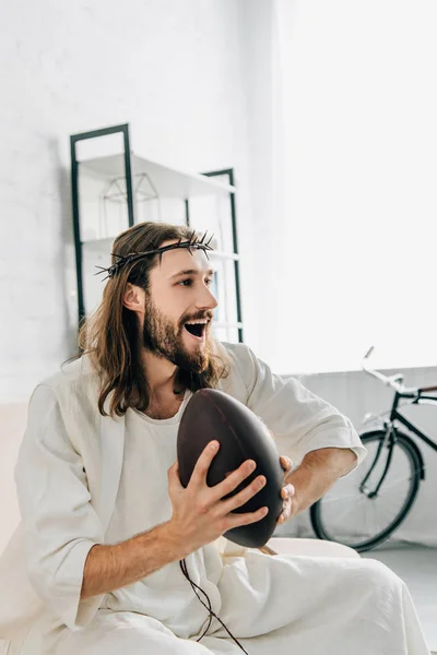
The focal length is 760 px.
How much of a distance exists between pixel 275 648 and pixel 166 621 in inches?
7.9

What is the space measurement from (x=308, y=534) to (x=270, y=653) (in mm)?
2518

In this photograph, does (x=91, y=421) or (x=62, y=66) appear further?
(x=62, y=66)

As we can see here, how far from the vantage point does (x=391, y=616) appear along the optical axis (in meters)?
1.38

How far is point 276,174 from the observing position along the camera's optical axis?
4.37 m

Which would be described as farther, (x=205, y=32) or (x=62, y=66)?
(x=205, y=32)

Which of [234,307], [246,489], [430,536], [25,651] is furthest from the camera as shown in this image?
[234,307]

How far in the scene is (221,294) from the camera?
4.26m

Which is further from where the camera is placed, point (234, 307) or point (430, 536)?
point (234, 307)

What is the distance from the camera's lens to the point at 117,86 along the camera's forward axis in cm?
337

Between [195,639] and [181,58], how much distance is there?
129 inches

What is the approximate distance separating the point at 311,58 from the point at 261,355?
1.70 m

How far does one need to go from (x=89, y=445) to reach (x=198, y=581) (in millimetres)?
330

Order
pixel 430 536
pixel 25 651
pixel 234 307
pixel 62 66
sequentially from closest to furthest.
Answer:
pixel 25 651 → pixel 62 66 → pixel 430 536 → pixel 234 307

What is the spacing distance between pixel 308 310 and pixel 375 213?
0.64 m

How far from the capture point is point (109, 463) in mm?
1388

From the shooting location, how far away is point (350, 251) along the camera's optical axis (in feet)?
13.5

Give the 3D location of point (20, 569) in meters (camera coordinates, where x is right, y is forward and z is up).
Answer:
(-0.36, 1.40, -0.45)

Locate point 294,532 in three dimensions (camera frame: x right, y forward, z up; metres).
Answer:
(0.38, 3.80, -1.02)

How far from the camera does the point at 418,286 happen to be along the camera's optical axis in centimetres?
395

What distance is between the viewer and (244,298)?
174 inches

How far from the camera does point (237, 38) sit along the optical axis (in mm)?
4500

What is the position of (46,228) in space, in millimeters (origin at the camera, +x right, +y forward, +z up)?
(-649, 2873, 373)
